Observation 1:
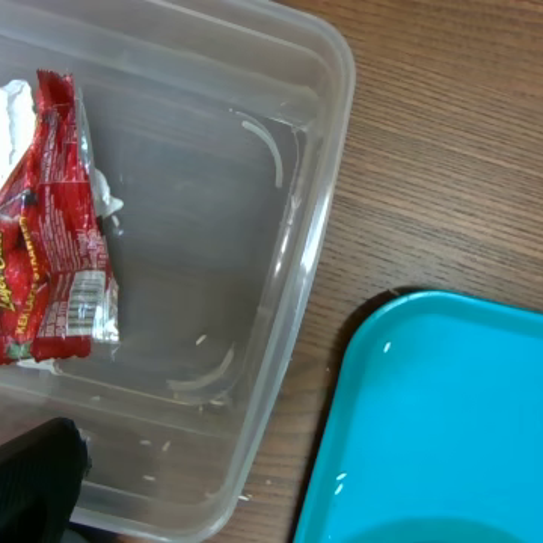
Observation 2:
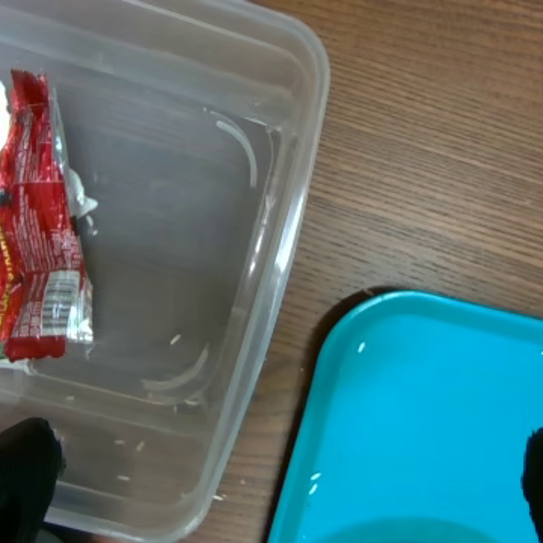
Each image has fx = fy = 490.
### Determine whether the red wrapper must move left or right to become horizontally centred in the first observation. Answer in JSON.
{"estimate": "right"}

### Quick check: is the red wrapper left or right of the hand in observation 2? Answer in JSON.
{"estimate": "left"}

